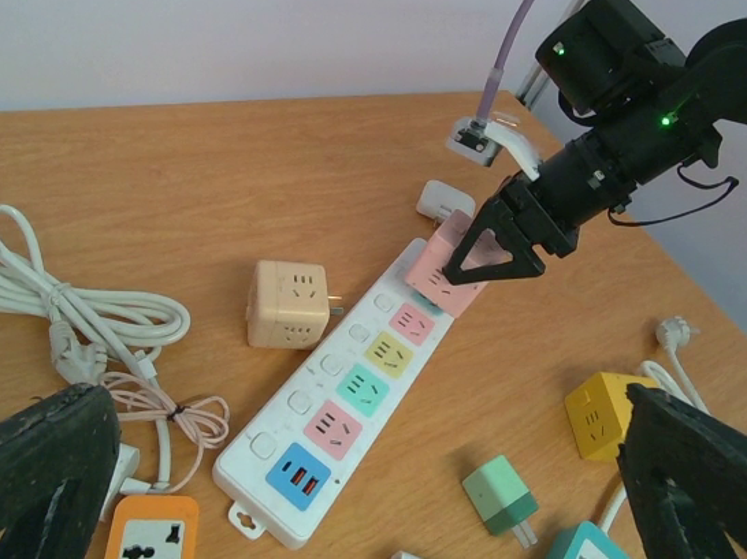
Which side of the tan cube plug @ column 289, row 312 is its near side to the gripper, right or left, as the camera sees it?
Answer: Right.
If you push the long white power strip @ column 289, row 464 sideways from its left side, as seen from the camera, does it move away from the gripper or toward the gripper?
Answer: Toward the gripper.
